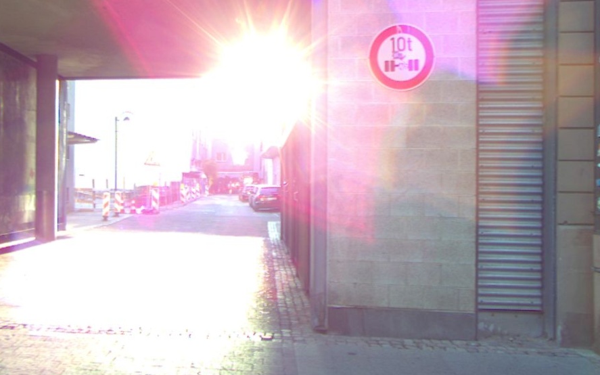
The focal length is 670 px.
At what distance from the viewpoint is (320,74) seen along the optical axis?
639 cm

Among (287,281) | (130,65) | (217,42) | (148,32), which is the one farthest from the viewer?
(130,65)

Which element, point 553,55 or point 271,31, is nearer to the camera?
point 553,55

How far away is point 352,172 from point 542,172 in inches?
67.7

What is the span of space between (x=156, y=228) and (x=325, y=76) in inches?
589

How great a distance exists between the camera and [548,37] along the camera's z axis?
6.65m

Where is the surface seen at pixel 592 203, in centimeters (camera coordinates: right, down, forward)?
(246, 12, 642)

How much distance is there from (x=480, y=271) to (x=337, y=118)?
5.98 ft

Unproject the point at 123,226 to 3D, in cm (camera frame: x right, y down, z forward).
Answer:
(-558, 121, 2072)

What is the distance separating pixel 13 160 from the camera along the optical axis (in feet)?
46.9

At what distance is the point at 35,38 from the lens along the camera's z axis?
43.9ft

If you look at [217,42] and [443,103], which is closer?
[443,103]

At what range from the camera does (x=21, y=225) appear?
14.7 m

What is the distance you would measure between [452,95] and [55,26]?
8.82 m

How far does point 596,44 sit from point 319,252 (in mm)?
2940

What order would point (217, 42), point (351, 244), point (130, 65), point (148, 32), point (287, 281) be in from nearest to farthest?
point (351, 244) < point (287, 281) < point (148, 32) < point (217, 42) < point (130, 65)

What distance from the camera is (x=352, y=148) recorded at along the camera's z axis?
20.9 feet

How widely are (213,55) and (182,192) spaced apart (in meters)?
31.4

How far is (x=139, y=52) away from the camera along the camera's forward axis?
49.8 ft

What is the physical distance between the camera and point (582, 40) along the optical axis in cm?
649

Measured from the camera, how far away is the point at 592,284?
252 inches

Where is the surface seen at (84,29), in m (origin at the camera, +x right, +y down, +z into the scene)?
(-4.23, -3.00, 12.67)

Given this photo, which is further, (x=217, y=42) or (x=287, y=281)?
(x=217, y=42)
